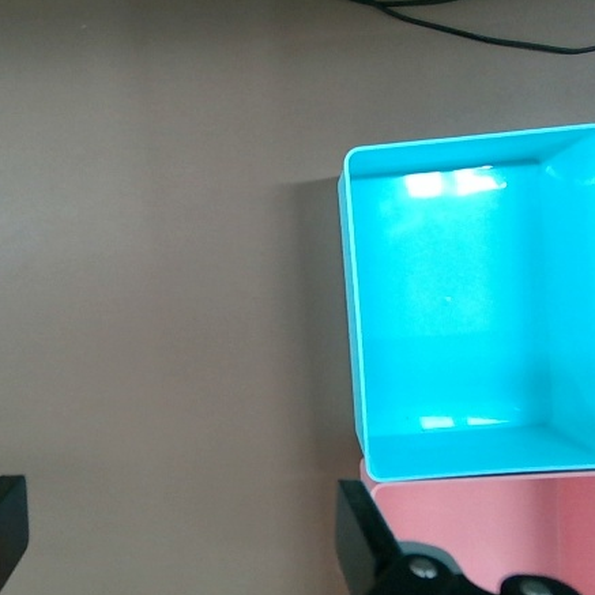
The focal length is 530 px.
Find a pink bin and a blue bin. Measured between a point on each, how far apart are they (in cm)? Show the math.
Pink bin: pixel (552, 524), depth: about 58.2 cm
Blue bin: pixel (479, 245), depth: about 57.2 cm
Gap across the image: about 32.2 cm
Depth gap = 58.2 - 57.2 = 1.0 cm
Distance = sqrt(gap across the image^2 + depth gap^2) = sqrt(32.2^2 + 1.0^2) = 32.2 cm
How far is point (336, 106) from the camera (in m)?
0.568
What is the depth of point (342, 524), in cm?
14.1
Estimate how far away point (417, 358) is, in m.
0.587
